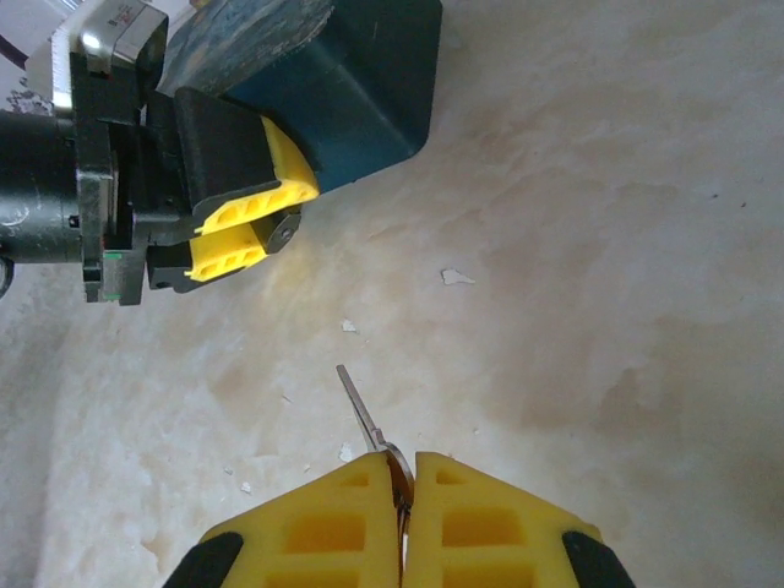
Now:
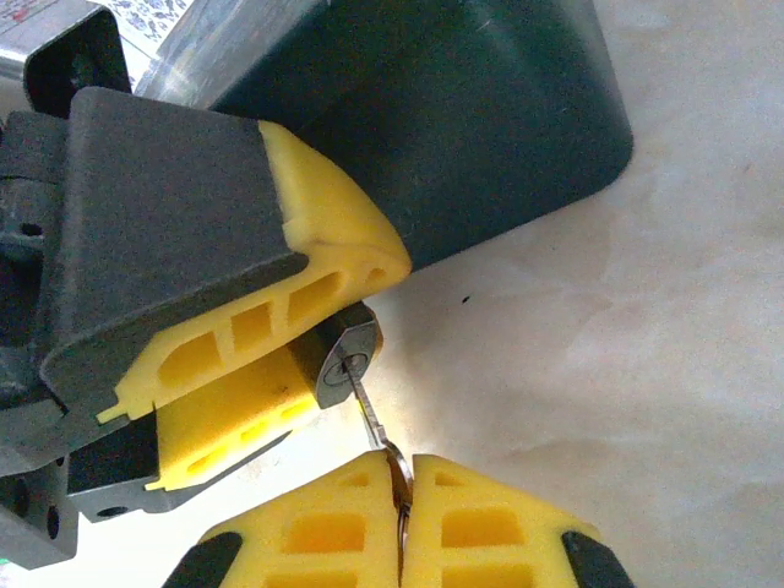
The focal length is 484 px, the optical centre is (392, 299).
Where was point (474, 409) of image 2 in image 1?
[356, 225]
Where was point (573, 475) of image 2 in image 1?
[392, 238]
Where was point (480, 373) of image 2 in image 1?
[360, 210]
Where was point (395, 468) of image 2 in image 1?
on the gripper
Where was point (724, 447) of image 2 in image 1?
[442, 213]
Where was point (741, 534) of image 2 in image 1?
[440, 238]
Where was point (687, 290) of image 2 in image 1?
[442, 161]
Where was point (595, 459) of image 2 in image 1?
[401, 230]
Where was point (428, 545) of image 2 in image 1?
on the gripper
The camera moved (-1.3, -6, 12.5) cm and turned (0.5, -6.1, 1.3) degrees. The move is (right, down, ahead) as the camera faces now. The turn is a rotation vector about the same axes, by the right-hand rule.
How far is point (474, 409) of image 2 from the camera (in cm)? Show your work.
Same point in image 1: (356, 225)
Lens distortion: small
Corrected for the turn = (356, 225) rotated by (-0.5, 6.1, -1.3) degrees = (406, 230)
Shift in y = 230 − 409 = -179 px
Pixels from centre = 230 − 299 = -69 px
Depth = (focal length × move down − pixels from centre × move ahead) ÷ shift = (484 × (-6) − (-69) × 12.5) ÷ (-179) = (-2904 − (-862.5)) ÷ (-179) = -2041.5 ÷ (-179) = 11.4 cm
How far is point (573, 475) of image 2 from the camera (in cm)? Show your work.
Same point in image 1: (392, 238)
Lens distortion: small
Corrected for the turn = (392, 238) rotated by (-0.5, 6.1, -1.3) degrees = (442, 241)
Shift in y = 241 − 475 = -234 px
Pixels from centre = 241 − 299 = -58 px
Depth = (focal length × move down − pixels from centre × move ahead) ÷ shift = (484 × (-6) − (-58) × 12.5) ÷ (-234) = (-2904 − (-725)) ÷ (-234) = -2179 ÷ (-234) = 9.3 cm
